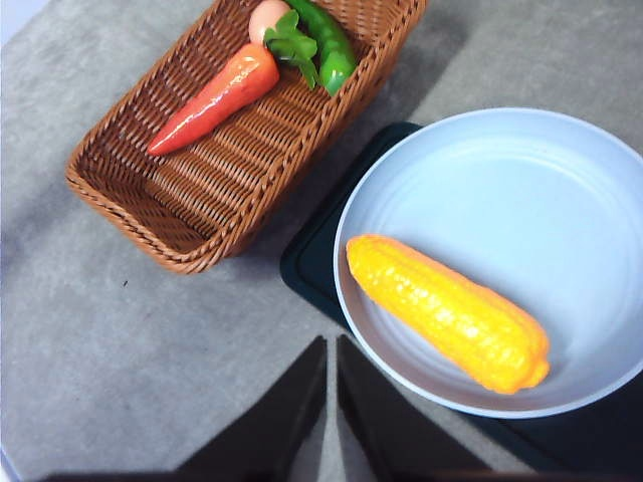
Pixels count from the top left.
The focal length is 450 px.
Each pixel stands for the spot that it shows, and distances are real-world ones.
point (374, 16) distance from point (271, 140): 13.6 centimetres
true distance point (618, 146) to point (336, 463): 25.4 centimetres
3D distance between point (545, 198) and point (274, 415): 27.3 centimetres
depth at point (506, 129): 31.1 centimetres
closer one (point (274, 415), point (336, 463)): Point (274, 415)
